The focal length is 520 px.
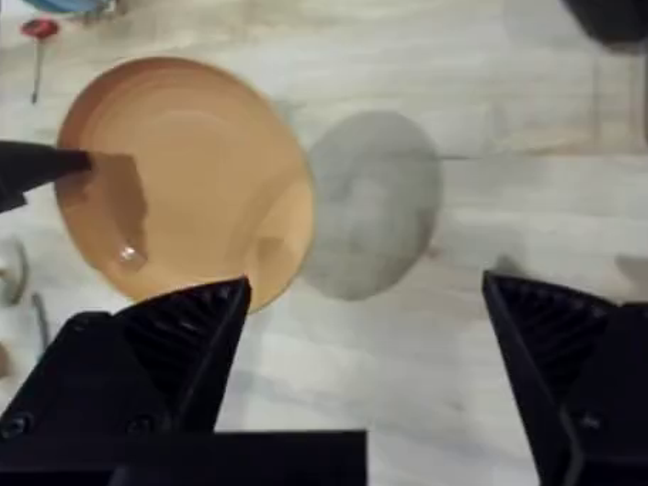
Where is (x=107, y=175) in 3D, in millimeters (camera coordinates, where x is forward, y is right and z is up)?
(356, -144, 45)

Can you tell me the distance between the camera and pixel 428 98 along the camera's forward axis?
45.8 cm

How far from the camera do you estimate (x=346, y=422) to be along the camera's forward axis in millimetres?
493

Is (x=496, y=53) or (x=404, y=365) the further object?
(x=404, y=365)

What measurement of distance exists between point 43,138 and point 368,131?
55.0 cm

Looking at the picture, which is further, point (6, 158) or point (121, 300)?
point (121, 300)

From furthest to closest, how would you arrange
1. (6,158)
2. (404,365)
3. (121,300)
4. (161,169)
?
(121,300)
(404,365)
(161,169)
(6,158)

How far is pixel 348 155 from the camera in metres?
0.502

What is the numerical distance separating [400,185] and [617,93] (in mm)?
188

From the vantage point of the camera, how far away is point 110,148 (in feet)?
1.144

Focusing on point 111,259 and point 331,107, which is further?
point 331,107

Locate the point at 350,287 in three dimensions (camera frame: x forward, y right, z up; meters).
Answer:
(0.495, 0.025, -0.043)

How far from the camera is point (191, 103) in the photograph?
0.328 meters

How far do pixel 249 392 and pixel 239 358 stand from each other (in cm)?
3.7

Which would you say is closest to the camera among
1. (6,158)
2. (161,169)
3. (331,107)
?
(6,158)

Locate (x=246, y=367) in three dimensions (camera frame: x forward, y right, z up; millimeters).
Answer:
(564, -82, -133)

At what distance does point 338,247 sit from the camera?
1.653 ft

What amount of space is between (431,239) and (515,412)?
0.157m

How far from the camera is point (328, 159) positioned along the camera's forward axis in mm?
514

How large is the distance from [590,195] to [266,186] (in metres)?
0.243

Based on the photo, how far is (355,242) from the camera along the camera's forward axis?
49.3 cm

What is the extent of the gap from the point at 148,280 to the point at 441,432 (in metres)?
0.270

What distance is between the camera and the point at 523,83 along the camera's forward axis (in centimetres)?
41.2
